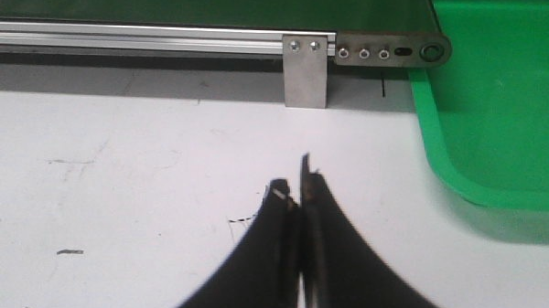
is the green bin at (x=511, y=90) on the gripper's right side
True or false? true
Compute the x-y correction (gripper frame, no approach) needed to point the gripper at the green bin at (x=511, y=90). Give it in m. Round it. right: 0.18 meters / down: 0.06 meters
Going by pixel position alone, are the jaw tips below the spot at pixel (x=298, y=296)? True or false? false
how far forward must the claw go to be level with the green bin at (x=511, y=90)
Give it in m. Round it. 0.26 meters
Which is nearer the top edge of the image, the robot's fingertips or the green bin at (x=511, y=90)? the green bin at (x=511, y=90)
